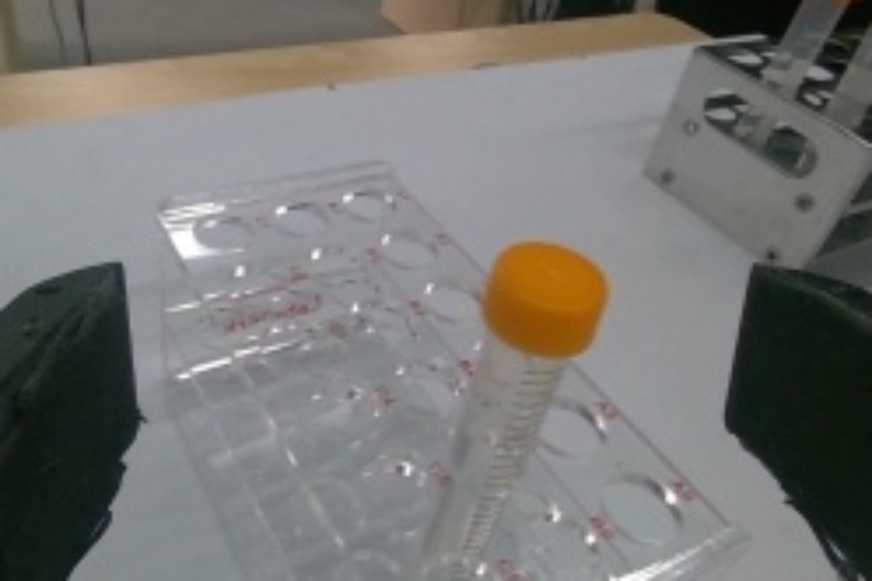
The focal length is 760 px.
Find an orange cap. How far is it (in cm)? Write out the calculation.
Position in the image: (548, 285)
Opposite edges: (492, 283), (595, 317)
Span in the image = sqrt((595 - 492)^2 + (317 - 283)^2) = 108 px
True span: about 1.8 cm
Depth = focal length * true span / span in the image = 760 * 1.8 / 108 = 12.7 cm
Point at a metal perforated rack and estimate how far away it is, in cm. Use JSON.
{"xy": [810, 194], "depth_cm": 33.8}
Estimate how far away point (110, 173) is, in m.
0.357
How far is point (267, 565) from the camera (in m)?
0.216
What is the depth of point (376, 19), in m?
2.422
